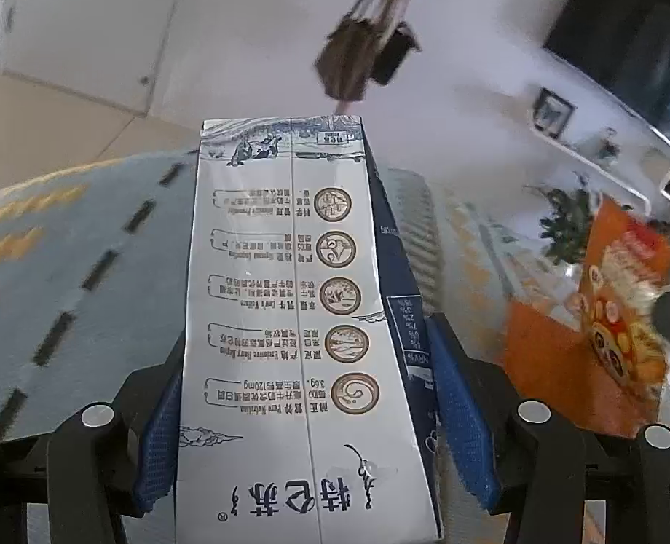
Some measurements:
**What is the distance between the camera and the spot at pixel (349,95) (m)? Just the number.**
1.27

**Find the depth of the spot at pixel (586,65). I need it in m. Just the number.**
1.45

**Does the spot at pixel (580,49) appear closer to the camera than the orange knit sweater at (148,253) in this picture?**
not in the image

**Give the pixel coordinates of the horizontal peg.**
no horizontal peg in this image

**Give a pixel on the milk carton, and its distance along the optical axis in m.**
(296,339), 0.10 m

